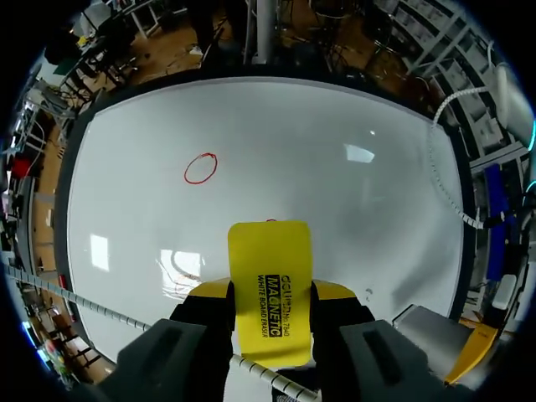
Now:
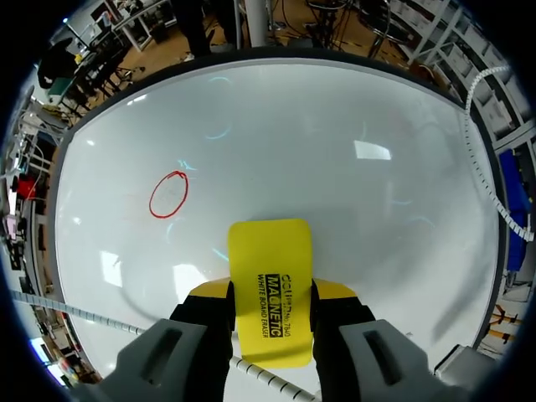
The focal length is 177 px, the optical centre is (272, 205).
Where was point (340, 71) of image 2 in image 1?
[345, 93]
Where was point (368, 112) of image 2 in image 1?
[361, 127]
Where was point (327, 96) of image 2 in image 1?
[333, 113]
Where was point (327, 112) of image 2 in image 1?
[331, 125]
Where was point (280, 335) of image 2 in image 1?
moved
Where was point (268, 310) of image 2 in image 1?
moved
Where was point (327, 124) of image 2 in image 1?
[330, 133]
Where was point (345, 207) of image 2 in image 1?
[337, 188]
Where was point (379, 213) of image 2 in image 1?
[360, 195]
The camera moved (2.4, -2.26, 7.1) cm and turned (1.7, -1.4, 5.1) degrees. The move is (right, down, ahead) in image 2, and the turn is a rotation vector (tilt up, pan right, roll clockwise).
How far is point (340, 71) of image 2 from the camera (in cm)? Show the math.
In image 1: (345, 93)
Lens distortion: too large to triangulate
Depth ~ 14.9 cm
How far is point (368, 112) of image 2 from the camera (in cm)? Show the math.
In image 1: (361, 127)
Lens distortion: too large to triangulate
Depth ~ 14.0 cm
